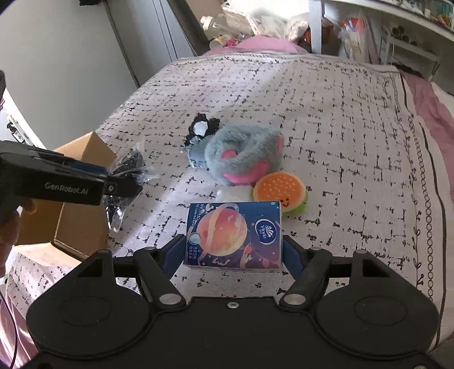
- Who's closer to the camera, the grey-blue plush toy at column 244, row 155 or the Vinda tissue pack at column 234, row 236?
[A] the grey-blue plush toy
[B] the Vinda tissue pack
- [B]
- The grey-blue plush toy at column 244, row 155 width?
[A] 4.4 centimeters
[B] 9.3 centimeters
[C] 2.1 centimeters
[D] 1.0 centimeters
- [B]
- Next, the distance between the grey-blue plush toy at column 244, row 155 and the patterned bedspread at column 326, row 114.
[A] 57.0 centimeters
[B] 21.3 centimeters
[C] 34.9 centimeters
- [B]
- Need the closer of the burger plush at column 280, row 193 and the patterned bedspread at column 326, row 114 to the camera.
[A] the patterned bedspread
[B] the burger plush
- [B]
